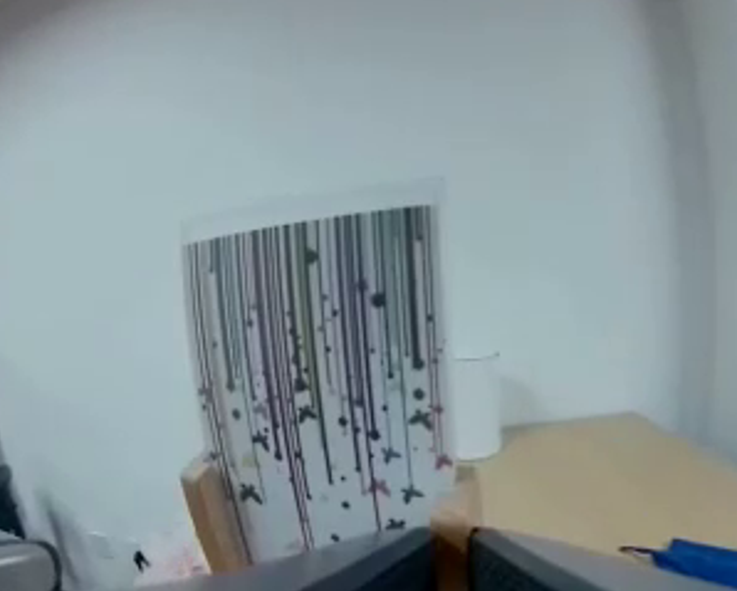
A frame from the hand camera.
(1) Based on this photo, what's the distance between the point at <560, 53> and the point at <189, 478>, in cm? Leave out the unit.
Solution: 120.7
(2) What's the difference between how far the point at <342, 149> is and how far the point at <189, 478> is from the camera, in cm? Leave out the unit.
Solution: 82.4
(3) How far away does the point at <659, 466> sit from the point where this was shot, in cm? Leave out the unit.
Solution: 51.5
